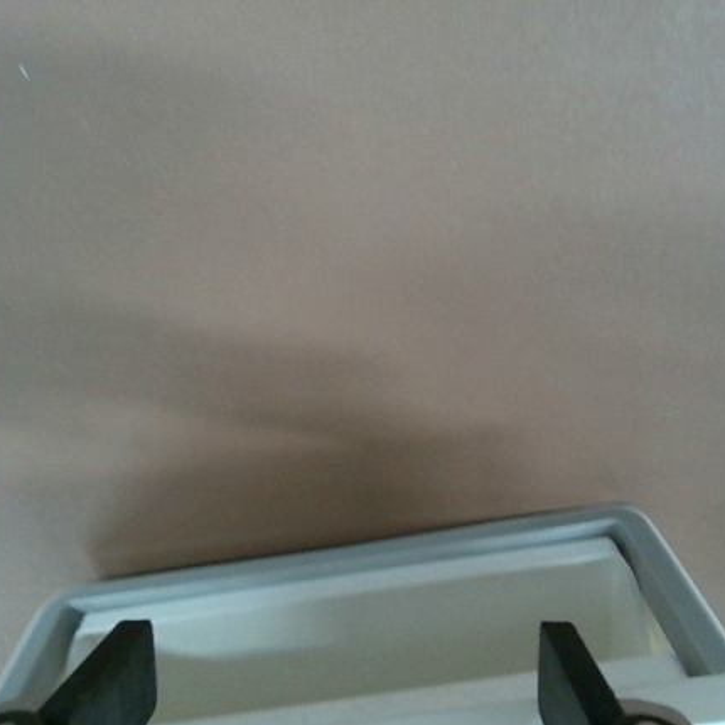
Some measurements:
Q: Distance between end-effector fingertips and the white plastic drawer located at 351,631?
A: ~15.3 cm
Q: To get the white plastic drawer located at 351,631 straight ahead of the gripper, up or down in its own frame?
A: down
